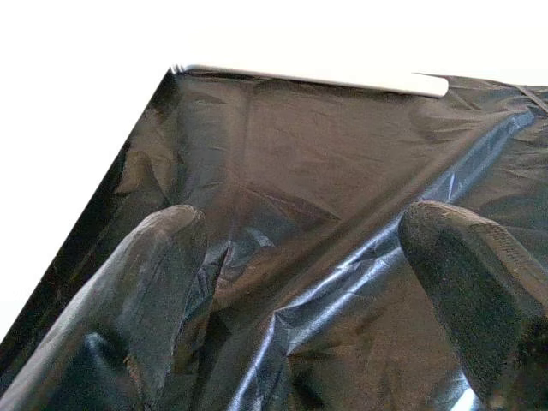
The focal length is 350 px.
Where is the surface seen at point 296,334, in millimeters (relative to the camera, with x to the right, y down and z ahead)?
(10, 74, 198)

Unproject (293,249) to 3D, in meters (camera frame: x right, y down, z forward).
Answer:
(0.010, 0.032, 0.246)

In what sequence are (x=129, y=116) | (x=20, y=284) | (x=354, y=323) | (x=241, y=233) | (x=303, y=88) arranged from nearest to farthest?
(x=20, y=284) → (x=354, y=323) → (x=241, y=233) → (x=129, y=116) → (x=303, y=88)

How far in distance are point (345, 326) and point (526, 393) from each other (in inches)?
5.99

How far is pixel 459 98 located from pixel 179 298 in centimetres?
54.5

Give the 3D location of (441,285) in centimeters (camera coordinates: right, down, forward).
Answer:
(3.9, 2.0, 8.3)

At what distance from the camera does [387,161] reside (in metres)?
0.350

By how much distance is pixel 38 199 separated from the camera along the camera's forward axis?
0.583 ft

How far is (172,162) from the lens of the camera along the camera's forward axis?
0.312 m

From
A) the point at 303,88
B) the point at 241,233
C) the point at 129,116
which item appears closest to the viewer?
the point at 241,233

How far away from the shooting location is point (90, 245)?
0.232 metres

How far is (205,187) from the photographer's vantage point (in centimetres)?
28.9

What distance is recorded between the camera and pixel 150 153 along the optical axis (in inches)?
12.54

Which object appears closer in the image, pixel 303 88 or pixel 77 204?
pixel 77 204

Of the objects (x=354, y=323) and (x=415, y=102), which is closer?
(x=354, y=323)

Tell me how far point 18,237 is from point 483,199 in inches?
13.59

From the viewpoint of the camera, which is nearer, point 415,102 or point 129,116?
point 129,116

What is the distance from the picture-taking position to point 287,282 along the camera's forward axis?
8.81 inches

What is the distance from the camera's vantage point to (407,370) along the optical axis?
0.626 ft

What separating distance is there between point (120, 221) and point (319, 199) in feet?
0.509

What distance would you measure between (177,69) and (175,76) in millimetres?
10

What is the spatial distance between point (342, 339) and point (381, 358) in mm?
23

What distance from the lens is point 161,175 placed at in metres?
0.296
